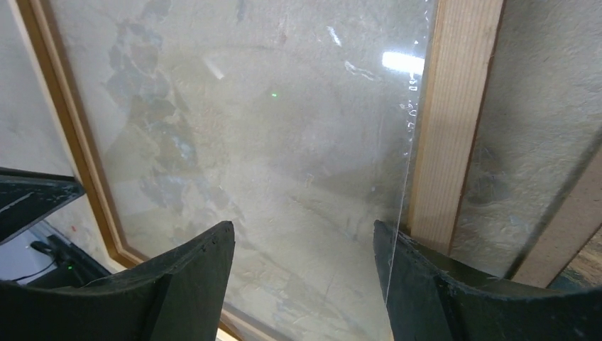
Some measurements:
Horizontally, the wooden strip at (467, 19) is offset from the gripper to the right.
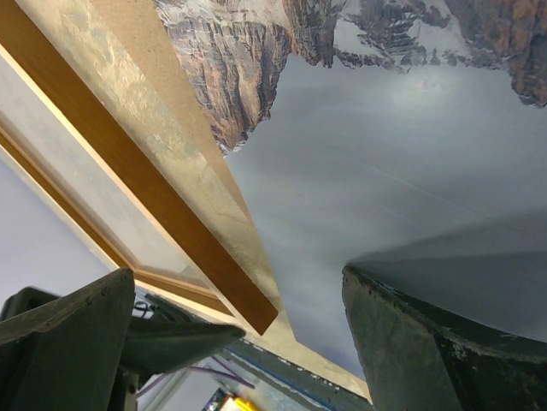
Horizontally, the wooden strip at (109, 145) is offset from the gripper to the left.
